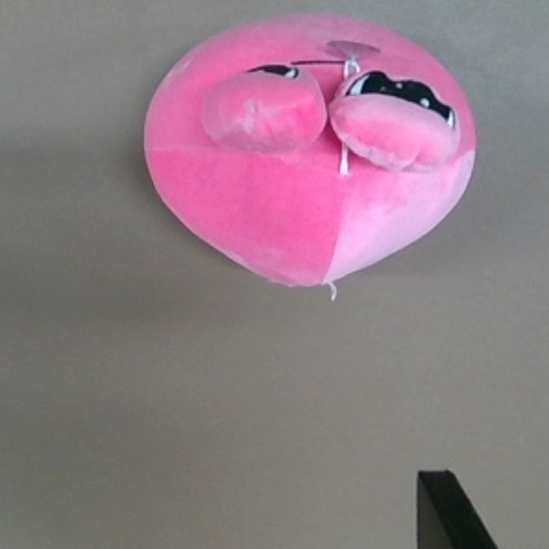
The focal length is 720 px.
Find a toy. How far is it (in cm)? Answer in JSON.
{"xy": [309, 141], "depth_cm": 30.8}
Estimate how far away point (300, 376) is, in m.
0.513
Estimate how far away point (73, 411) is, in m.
0.527
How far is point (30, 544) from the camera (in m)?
0.549
